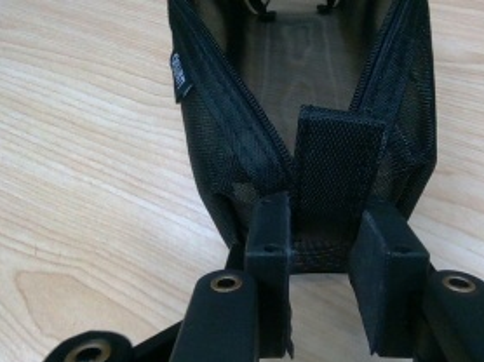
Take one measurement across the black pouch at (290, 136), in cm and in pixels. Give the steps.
Actual size ≈ 6.3 cm
Edge pixels: (187, 136), (434, 136)
Apparent size = 434 − 187 = 247 px
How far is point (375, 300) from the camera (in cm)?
8.0
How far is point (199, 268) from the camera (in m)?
0.16
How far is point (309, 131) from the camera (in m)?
0.08
